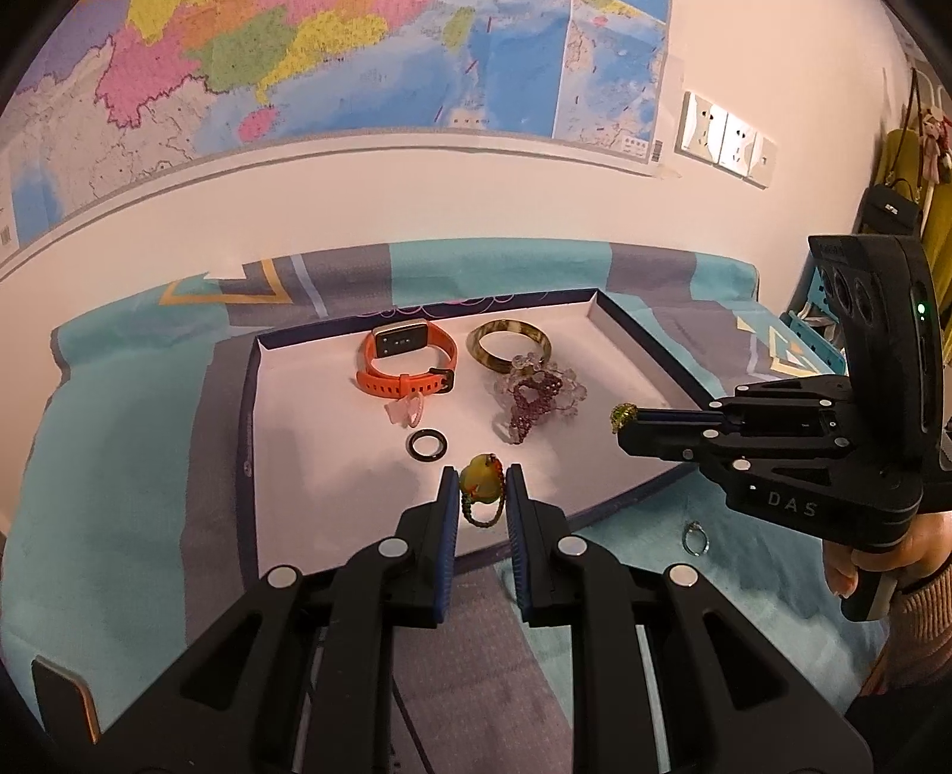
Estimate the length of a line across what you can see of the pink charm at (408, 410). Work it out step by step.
True size ≈ 2.3 cm
Opposite edges: (386, 410), (422, 410)
Apparent size = 422 - 386 = 36 px
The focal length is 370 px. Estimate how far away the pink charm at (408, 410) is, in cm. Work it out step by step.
Distance from the camera = focal length × true size / apparent size = 370 × 2.3 / 36 = 23.6 cm
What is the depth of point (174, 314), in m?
0.259
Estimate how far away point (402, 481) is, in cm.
19.1
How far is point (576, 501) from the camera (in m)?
0.193
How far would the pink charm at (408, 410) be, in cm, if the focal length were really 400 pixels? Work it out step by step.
Distance from the camera = focal length × true size / apparent size = 400 × 2.3 / 36 = 25.6 cm
